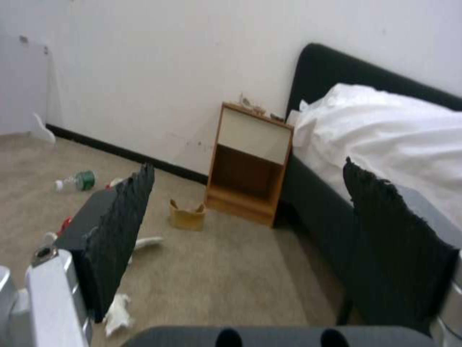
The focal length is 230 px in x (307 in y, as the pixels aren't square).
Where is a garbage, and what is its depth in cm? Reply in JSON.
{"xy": [182, 218], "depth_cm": 102.0}
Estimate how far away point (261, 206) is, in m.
1.337
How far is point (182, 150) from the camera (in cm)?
155.9
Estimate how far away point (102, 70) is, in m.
1.473
